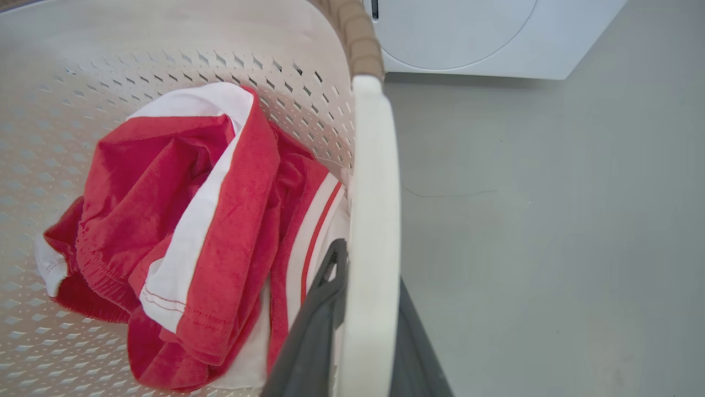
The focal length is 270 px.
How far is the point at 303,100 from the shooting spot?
14.0 cm

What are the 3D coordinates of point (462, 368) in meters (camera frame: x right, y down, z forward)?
(0.080, 0.123, 0.193)

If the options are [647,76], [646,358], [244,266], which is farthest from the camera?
[647,76]

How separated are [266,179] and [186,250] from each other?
0.159 feet

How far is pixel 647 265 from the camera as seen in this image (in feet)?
0.598

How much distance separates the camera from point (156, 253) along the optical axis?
0.505 ft

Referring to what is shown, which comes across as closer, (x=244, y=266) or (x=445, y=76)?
(x=244, y=266)

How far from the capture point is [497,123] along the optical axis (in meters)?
0.226

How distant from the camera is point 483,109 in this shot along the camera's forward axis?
231 millimetres

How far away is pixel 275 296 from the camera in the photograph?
149mm

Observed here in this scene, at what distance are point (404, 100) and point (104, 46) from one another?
0.685ft

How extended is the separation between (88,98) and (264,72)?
130 millimetres

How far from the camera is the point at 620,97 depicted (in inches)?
8.42

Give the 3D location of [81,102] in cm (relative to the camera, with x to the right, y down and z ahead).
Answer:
(-17.4, -6.2, 16.7)

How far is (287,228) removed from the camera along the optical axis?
153mm

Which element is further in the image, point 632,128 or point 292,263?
point 632,128

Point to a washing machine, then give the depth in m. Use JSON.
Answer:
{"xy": [467, 32], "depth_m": 0.184}

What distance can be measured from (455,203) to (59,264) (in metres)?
0.289
